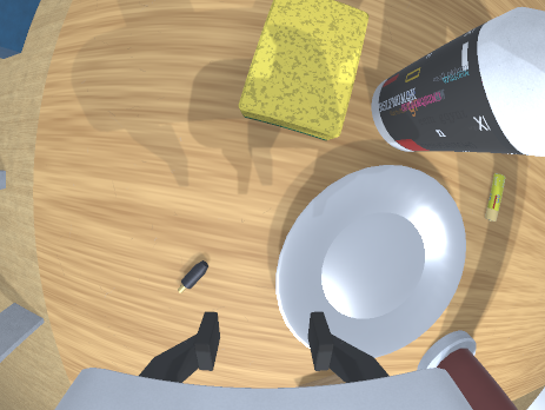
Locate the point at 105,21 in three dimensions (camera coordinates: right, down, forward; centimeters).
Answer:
(-16.0, -18.7, 17.1)

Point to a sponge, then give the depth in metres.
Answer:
(305, 64), 0.157 metres

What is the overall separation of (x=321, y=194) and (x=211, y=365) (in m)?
0.134

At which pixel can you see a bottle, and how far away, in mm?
[491,105], 74 mm

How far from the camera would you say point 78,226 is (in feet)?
0.670

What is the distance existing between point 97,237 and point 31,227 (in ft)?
4.350

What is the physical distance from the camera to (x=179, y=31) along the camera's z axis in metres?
0.179

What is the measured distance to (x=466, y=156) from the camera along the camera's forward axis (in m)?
0.203

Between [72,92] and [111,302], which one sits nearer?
[72,92]

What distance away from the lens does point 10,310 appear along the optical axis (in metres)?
0.918

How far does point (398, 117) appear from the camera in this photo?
0.512 ft

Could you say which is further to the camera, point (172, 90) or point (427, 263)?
point (427, 263)

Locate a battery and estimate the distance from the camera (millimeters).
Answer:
[494,197], 199 millimeters

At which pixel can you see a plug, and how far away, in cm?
(193, 276), 20.3 cm

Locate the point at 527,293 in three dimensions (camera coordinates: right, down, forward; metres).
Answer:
(0.398, 0.120, 0.237)

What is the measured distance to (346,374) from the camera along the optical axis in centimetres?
9.5

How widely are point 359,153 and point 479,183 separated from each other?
5.72 inches

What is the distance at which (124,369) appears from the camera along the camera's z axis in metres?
0.236

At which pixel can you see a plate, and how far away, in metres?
(373, 258), 0.212 metres

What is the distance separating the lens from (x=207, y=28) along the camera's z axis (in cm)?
17.9

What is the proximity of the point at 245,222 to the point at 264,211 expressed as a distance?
0.018 meters
